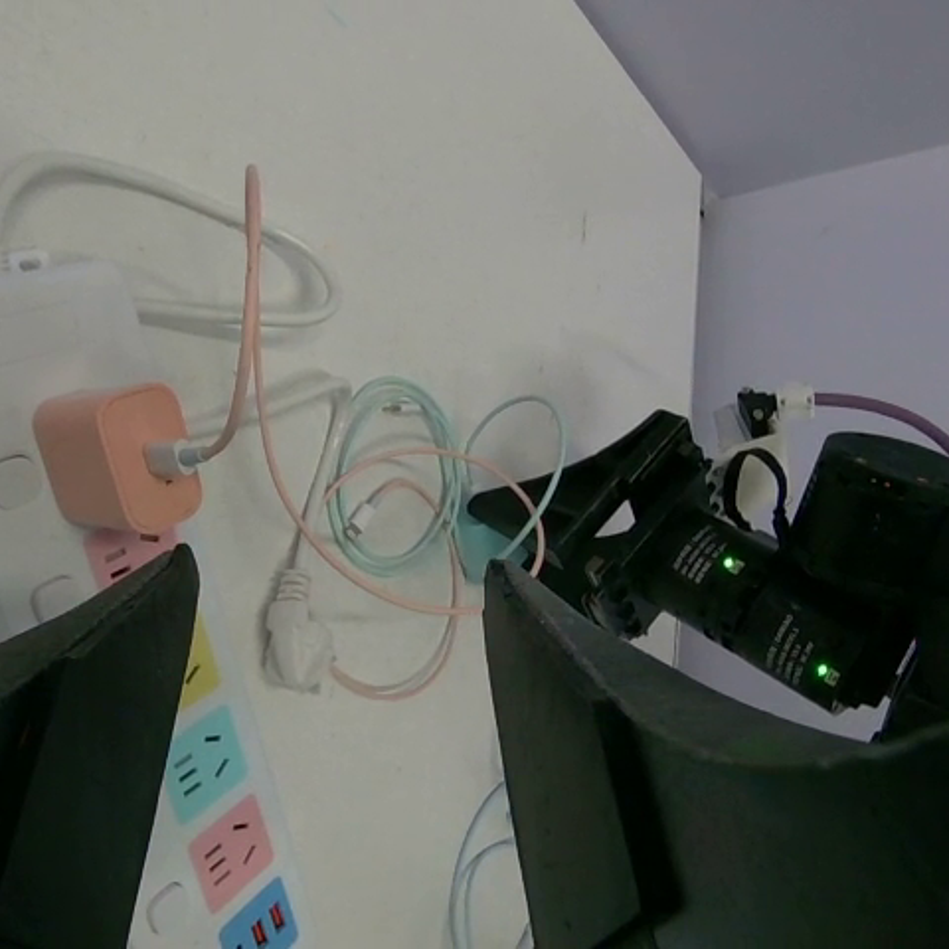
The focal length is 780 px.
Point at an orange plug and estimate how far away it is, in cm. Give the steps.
Position in the image: (115, 455)
Endpoints: (100, 392), (138, 535)
Size in pixels = √((138 − 100)² + (535 − 392)²) = 148 px
True size ≈ 4.2 cm
Depth = focal length × true size ÷ size in pixels = 780 × 4.2 ÷ 148 = 22.1 cm
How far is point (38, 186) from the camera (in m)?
0.278
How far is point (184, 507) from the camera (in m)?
0.233
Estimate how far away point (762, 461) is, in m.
0.410
